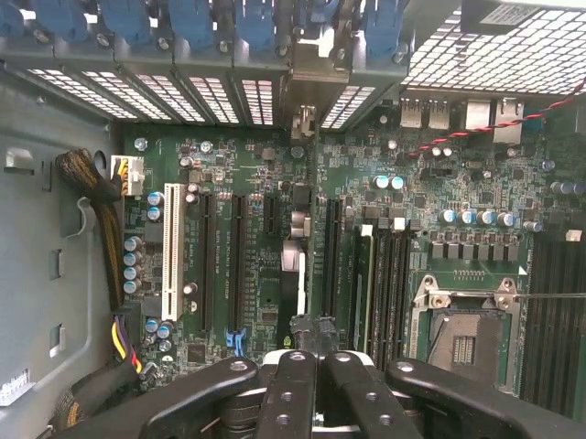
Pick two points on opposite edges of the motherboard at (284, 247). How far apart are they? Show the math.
Real span ≈ 27.3 cm
Edges: (125, 245), (532, 252)
Span in pixels = √((532 - 125)² + (252 - 245)²) = 407 px
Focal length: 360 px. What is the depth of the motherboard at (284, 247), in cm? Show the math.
Depth = focal length × real span / span in pixels = 360 × 27.3 / 407 = 24.1 cm
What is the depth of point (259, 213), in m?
0.237
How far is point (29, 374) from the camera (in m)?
0.159
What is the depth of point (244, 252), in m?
0.236
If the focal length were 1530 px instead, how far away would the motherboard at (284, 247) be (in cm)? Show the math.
Depth = focal length × real span / span in pixels = 1530 × 27.3 / 407 = 102.6 cm
